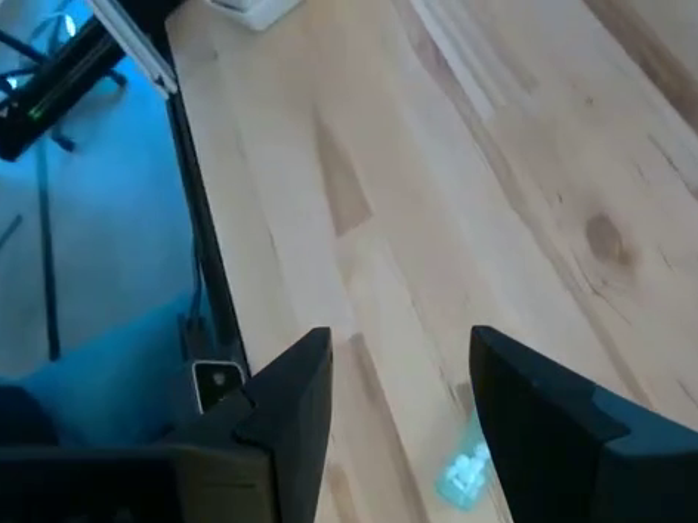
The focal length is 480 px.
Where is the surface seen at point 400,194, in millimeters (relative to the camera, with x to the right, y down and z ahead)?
(35, -45, 324)

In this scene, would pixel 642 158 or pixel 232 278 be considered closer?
pixel 642 158

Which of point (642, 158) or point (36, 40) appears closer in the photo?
point (642, 158)

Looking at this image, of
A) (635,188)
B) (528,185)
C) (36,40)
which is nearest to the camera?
(635,188)

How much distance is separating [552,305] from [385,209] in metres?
0.13

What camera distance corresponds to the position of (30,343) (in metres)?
1.96

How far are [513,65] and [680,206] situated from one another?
0.441ft

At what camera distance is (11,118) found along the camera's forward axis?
1.935ft

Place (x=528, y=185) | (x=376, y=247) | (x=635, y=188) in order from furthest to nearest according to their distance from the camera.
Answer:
(x=376, y=247)
(x=528, y=185)
(x=635, y=188)

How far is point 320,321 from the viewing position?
0.33 m

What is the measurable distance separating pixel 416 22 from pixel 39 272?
218.3 cm

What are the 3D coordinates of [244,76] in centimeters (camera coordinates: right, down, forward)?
(-9.4, -16.8, 43.5)

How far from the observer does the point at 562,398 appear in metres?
0.07

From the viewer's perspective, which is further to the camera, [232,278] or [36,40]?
[36,40]

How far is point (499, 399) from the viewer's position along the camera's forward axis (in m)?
0.09

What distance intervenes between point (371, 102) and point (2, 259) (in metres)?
2.48

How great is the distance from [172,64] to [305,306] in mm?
320

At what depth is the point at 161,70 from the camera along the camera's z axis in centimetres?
47.9

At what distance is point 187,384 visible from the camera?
30.5cm

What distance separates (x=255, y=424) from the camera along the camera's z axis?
63mm

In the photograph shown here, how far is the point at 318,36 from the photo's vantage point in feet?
1.31

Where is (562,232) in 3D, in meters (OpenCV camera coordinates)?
(0.120, -0.016, 0.264)
